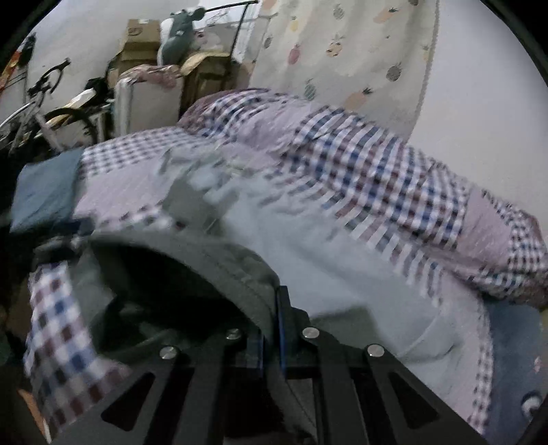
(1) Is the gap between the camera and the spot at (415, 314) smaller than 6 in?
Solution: no
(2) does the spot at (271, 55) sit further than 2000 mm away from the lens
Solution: no
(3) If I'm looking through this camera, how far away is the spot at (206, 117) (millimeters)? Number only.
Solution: 799
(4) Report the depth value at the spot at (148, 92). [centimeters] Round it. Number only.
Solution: 86
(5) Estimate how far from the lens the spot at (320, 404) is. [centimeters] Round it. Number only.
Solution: 4
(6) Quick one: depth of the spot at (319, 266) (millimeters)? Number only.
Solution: 404
